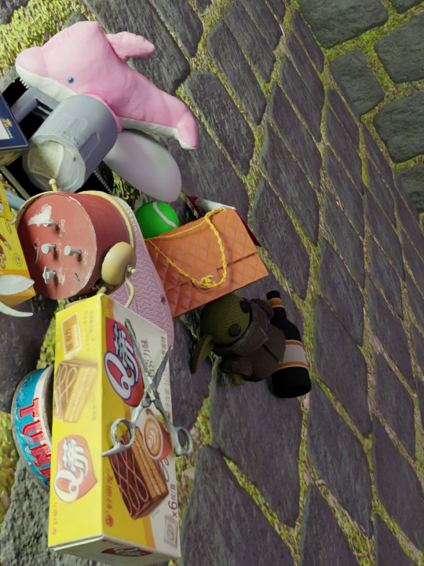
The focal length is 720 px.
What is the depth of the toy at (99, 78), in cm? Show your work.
Edges: (18, 55), (198, 140)
Physical size ~ 26.1 cm
Size in pixels = sqrt((198 - 18)**2 + (140 - 55)**2) = 199 px
Depth = focal length * physical size / size in pixels = 720 * 26.1 / 199 = 94.4 cm
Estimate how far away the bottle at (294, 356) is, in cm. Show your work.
Edges: (277, 291), (281, 398)
Physical size ~ 17.6 cm
Size in pixels = sqrt((281 - 277)**2 + (398 - 291)**2) = 107 px
Depth = focal length * physical size / size in pixels = 720 * 17.6 / 107 = 118.4 cm
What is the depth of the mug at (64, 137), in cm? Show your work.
Edges: (102, 101), (36, 187)
Physical size ~ 12.5 cm
Size in pixels = sqrt((102 - 36)**2 + (187 - 101)**2) = 108 px
Depth = focal length * physical size / size in pixels = 720 * 12.5 / 108 = 83.3 cm
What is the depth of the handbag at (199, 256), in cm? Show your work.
Edges: (161, 280), (253, 239)
Physical size ~ 13.1 cm
Size in pixels = sqrt((253 - 161)**2 + (280 - 239)**2) = 101 px
Depth = focal length * physical size / size in pixels = 720 * 13.1 / 101 = 93.4 cm
